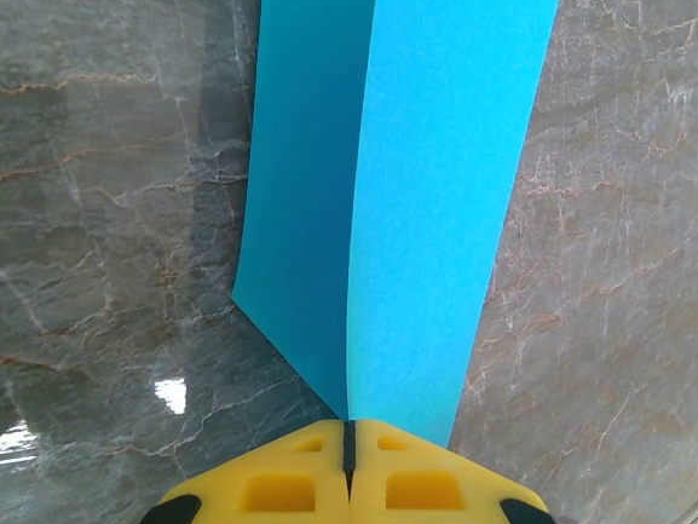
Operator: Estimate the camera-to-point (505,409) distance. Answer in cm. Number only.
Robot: 20.4
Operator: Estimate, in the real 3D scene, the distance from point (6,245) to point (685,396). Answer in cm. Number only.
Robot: 44.2
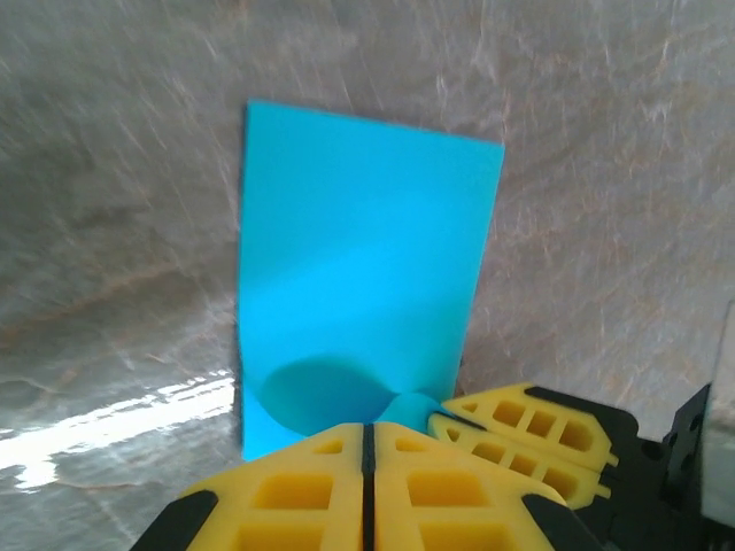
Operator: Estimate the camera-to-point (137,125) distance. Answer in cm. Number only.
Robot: 9.9
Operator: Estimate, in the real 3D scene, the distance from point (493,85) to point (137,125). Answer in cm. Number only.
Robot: 11.9
